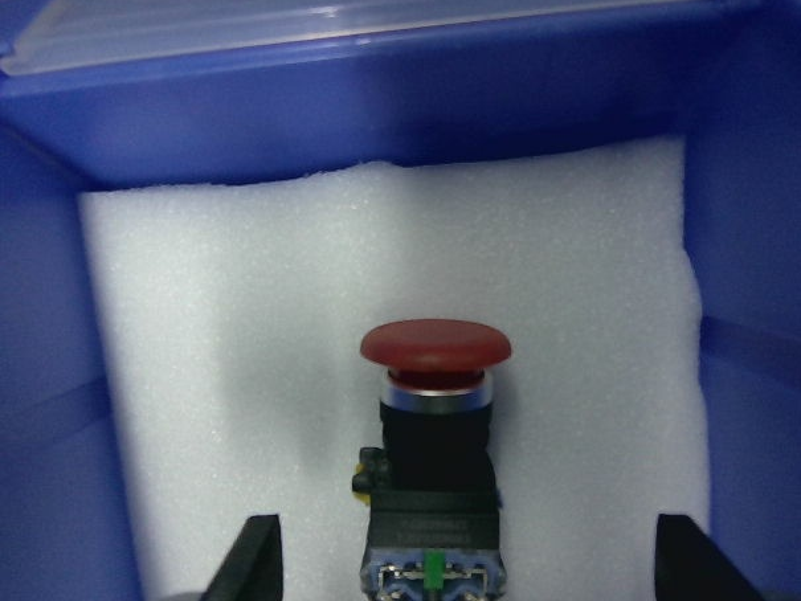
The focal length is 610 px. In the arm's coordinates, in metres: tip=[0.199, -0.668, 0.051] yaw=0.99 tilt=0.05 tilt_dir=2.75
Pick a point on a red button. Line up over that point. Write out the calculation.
Red button: at (436, 438)
Going straight down, the gripper lands at: (474, 527)
Offset right in the image: about -0.009 m
Offset up in the image: about 0.025 m
Image right, in the arm's axes = (cos(yaw), sin(yaw)) = (cos(0.99), sin(0.99)) = (0.549, 0.836)
Image up, in the arm's axes = (-sin(yaw), cos(yaw)) = (-0.836, 0.549)
Move = offset right * image right + offset up * image up = -0.009 * (0.549, 0.836) + 0.025 * (-0.836, 0.549) = (-0.026, 0.006) m
Target = tip + move = (0.199, -0.668) + (-0.026, 0.006) = (0.173, -0.662) m
Length of the move = sqrt((-0.026)^2 + 0.006^2) = 0.027 m
Lined up before moving (within 0.02 m)? 0.027 >= 0.02, so no
